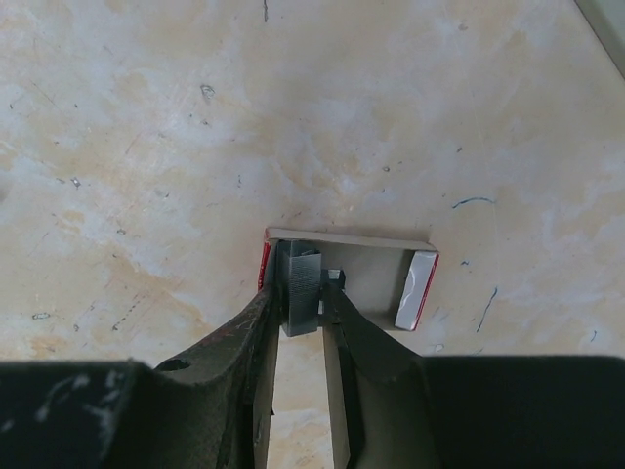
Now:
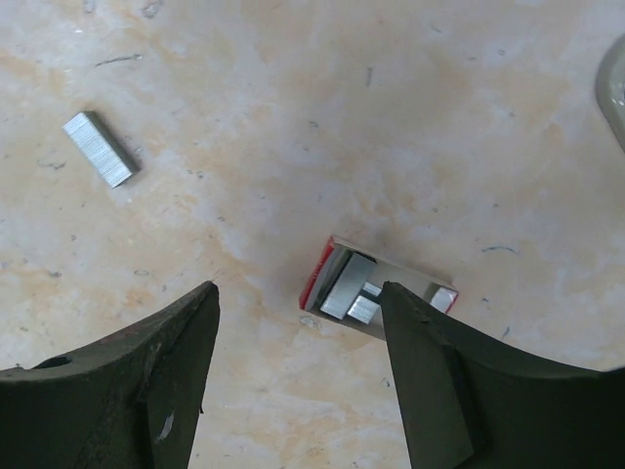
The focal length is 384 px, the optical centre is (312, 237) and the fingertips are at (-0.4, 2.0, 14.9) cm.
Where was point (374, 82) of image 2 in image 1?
[274, 15]
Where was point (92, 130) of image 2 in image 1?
out of view
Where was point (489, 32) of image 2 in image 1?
out of view
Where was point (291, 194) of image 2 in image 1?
[202, 185]
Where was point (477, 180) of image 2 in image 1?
[431, 122]
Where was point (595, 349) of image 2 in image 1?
[594, 291]
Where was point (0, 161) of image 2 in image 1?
out of view
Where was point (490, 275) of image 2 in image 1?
[466, 233]
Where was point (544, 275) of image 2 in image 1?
[528, 221]
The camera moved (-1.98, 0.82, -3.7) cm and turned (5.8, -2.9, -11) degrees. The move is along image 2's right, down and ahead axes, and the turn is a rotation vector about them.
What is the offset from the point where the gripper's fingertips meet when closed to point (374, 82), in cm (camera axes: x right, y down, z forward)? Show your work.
Same point in image 1: (274, 15)
Lens distortion: small
Corrected for the turn = (274, 15) rotated by (-5.8, 2.9, 11) degrees = (332, 63)
Parallax in x = 332 - 374 = -42 px
Pixels from centre = 332 - 312 = 20 px
Depth = (focal length · move right - pixels from centre · move ahead) / parallax = (384 · (-1.98) - 20 · (-3.7)) / (-42) = (-760.32 - (-74)) / (-42) = -686.32 / (-42) = 16.3 cm
Right of the camera = (x - centre x) · depth / focal length = (374 - 312) · 16.3 / 384 = 2.6 cm
Down from the camera = (y - centre y) · depth / focal length = (82 - 237) · 16.3 / 384 = -6.6 cm
Offset = (right, down, depth) - fingertips = (2.6, -6.6, 16.3) - (-0.4, 2.0, 14.9) = (3.0, -8.6, 1.4) cm
Between the fingers? no
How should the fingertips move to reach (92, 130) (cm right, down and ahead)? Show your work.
Same point in image 1: out of view, so can't triangulate
Depth by eye ≈ 16.0 cm
Right of the camera = (x - centre x) · depth / focal length = (92 - 312) · 16.0 / 384 = -9.2 cm
Down from the camera = (y - centre y) · depth / focal length = (130 - 237) · 16.0 / 384 = -4.5 cm
Offset = (right, down, depth) - fingertips = (-9.2, -4.5, 16.0) - (-0.4, 2.0, 14.9) = (-8.8, -6.5, 1.1) cm
Between the fingers? no
